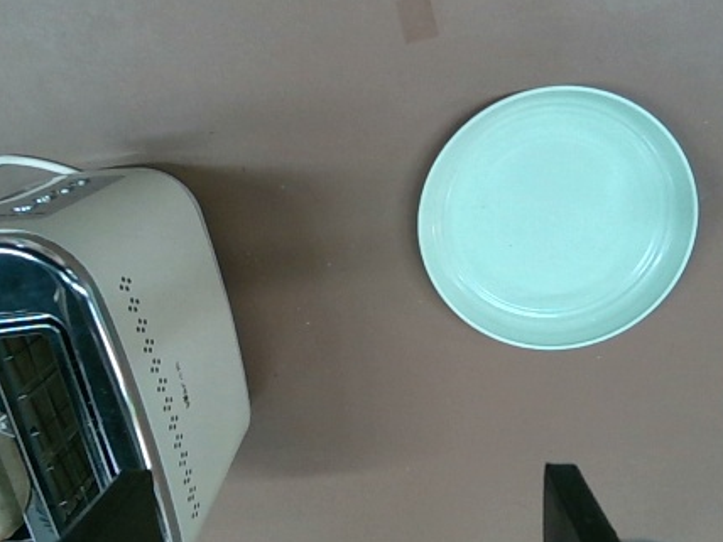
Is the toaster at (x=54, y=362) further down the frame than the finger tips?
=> No.
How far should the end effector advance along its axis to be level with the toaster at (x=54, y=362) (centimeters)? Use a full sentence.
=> The axial distance from the jaws to the toaster at (x=54, y=362) is 20.7 cm.
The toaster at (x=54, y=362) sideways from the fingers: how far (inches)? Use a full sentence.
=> Lining my fingers up with the toaster at (x=54, y=362) takes a sideways move of 7.3 in left.
